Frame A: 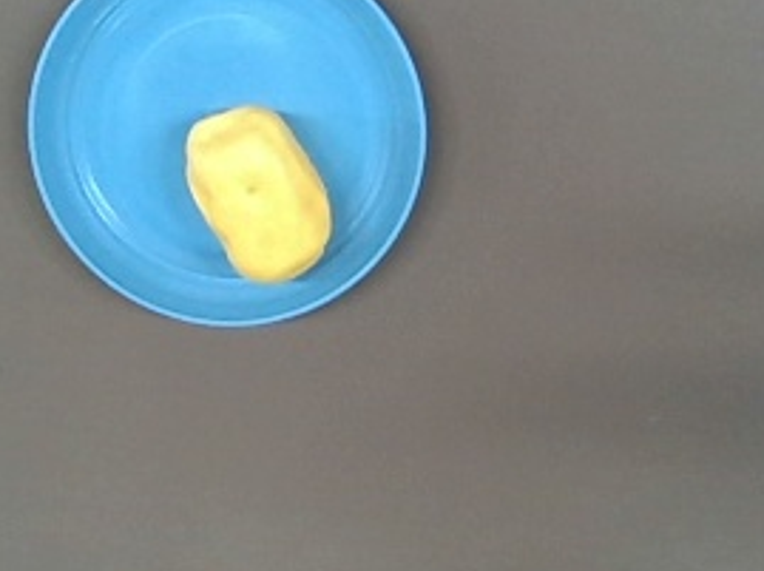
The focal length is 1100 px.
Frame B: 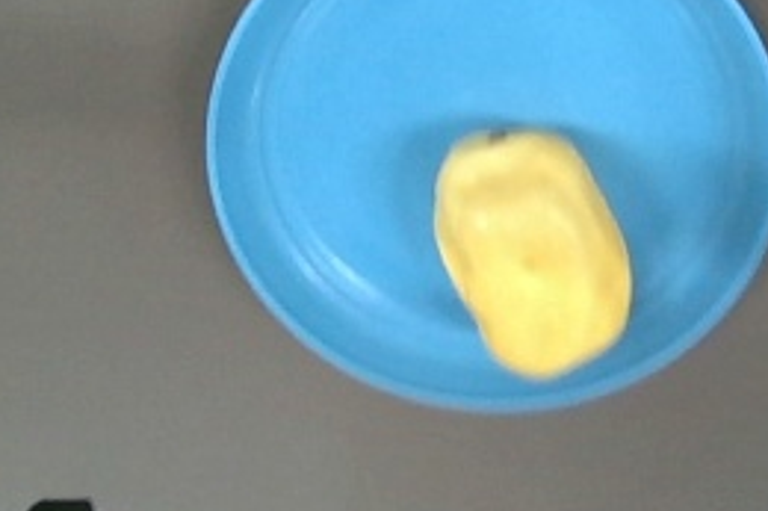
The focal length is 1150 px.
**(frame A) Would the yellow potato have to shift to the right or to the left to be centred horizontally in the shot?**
right

